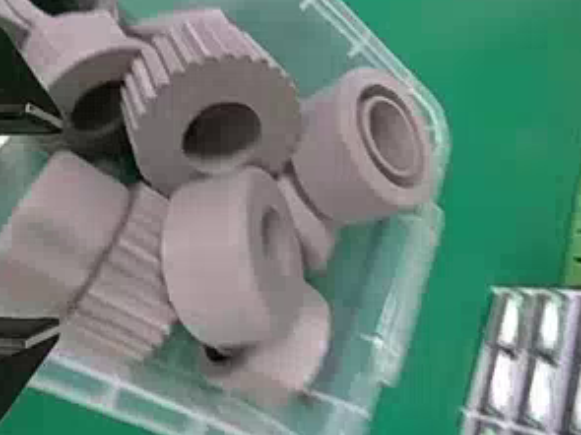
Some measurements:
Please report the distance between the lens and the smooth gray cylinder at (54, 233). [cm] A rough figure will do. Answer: around 21 cm
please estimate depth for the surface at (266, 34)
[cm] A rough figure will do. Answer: around 32 cm
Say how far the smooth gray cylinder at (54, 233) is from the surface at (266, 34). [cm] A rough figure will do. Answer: around 21 cm
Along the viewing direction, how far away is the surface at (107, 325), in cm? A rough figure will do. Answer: around 22 cm
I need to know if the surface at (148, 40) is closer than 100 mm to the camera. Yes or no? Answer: no
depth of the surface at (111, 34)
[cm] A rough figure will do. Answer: around 24 cm
